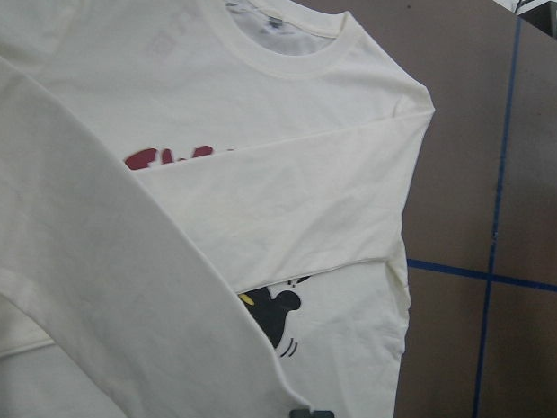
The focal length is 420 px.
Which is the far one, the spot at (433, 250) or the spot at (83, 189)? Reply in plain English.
Checking the spot at (433, 250) against the spot at (83, 189), the farther from the camera turns out to be the spot at (433, 250).

